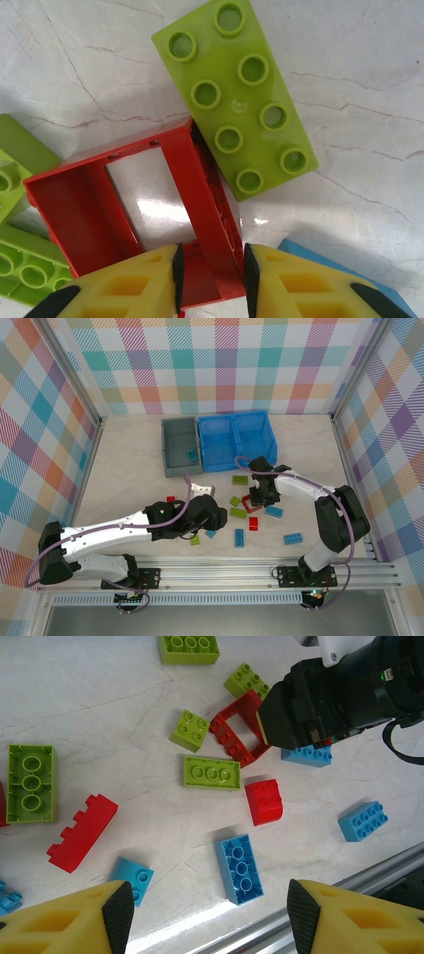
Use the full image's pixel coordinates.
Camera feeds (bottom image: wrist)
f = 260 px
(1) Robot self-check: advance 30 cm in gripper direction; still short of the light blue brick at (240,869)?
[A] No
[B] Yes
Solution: [A] No
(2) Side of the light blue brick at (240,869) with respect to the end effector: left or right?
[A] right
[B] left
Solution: [A] right
